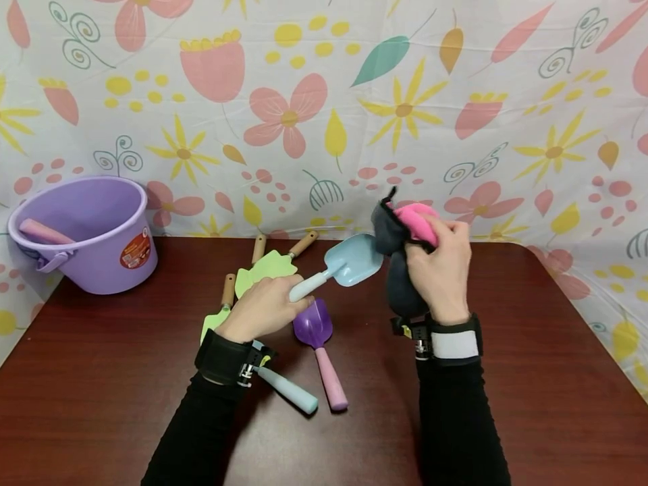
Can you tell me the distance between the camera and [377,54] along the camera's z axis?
0.432 m

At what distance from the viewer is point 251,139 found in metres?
0.519

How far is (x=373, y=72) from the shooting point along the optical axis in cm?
44.8

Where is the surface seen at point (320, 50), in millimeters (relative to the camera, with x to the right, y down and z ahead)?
(-6, -286, 430)

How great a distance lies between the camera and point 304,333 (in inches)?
21.61

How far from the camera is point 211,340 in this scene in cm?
36.7

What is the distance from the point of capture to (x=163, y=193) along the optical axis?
60.4cm

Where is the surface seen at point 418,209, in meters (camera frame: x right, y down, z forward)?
(0.125, -0.050, 0.448)

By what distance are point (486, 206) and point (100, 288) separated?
0.776 m

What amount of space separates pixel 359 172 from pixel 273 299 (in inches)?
12.28

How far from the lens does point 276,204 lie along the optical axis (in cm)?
64.4

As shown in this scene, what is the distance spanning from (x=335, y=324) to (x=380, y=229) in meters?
0.242

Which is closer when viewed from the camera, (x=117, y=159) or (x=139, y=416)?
(x=139, y=416)

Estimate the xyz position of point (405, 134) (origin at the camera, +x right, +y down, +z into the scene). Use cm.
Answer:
(12.5, -18.9, 52.0)

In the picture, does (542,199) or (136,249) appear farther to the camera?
(542,199)

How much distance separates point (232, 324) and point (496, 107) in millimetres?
487

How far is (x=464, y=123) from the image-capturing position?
0.502 m

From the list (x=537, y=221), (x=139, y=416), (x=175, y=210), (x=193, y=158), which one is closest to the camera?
(x=139, y=416)

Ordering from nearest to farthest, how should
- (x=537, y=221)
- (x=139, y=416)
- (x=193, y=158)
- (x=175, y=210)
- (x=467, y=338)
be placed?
(x=467, y=338), (x=139, y=416), (x=193, y=158), (x=175, y=210), (x=537, y=221)

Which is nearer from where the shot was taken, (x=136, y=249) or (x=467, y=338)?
(x=467, y=338)

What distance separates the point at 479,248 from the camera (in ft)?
2.604

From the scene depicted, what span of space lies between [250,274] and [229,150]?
0.267 meters

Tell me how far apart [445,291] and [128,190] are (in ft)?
2.197
